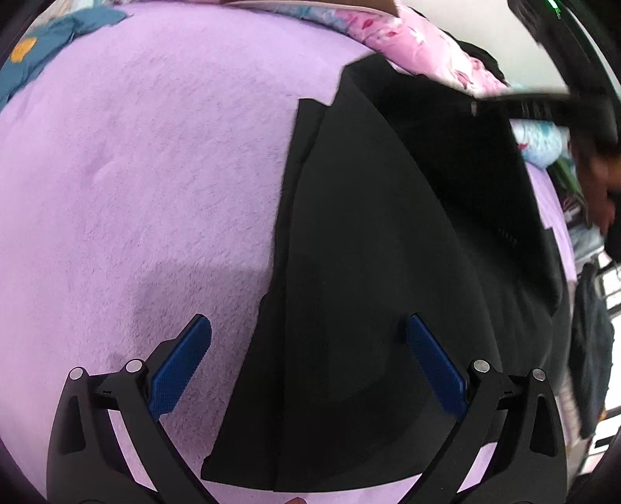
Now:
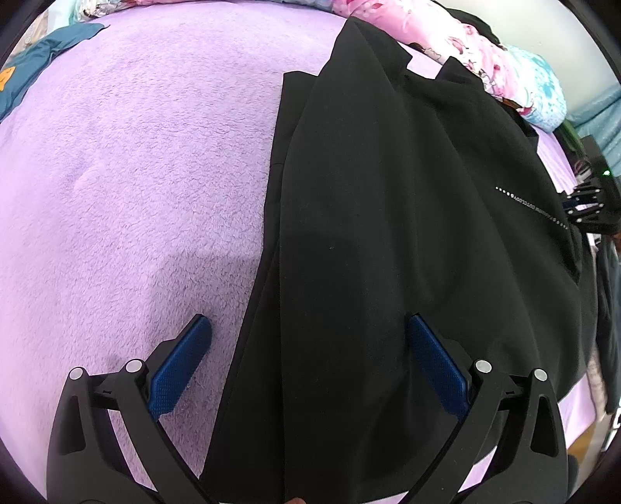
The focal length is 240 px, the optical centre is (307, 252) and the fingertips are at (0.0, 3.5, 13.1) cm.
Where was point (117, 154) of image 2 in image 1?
[142, 152]
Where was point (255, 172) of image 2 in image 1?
[268, 193]
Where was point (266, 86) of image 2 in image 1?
[281, 109]
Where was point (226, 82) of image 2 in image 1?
[246, 98]
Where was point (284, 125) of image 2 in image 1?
[296, 151]
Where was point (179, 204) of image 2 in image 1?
[201, 211]
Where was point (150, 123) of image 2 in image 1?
[175, 127]
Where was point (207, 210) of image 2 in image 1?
[226, 221]
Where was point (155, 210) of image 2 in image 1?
[178, 213]
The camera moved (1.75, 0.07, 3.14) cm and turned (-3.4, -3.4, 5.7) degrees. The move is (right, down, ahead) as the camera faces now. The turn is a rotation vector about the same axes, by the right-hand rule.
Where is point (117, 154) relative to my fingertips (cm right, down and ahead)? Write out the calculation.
In image 1: (142, 152)
Lens distortion: too large to triangulate
Depth: about 14.5 cm
Right of the camera: about -16.3 cm
Down from the camera: about -8.5 cm
From the fingertips = (right, down, depth) - fingertips = (-16.3, -8.5, 14.5) - (0.0, 3.5, 13.1) = (-16.3, -12.0, 1.4) cm
Would the fingertips close on that exact spot? no
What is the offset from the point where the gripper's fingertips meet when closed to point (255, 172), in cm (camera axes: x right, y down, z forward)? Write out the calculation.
In image 1: (268, 193)
Lens distortion: too large to triangulate
Depth: about 16.3 cm
Right of the camera: about -3.7 cm
Down from the camera: about -5.8 cm
From the fingertips = (right, down, depth) - fingertips = (-3.7, -5.8, 16.3) - (0.0, 3.5, 13.1) = (-3.7, -9.3, 3.2) cm
Would the fingertips close on that exact spot? no
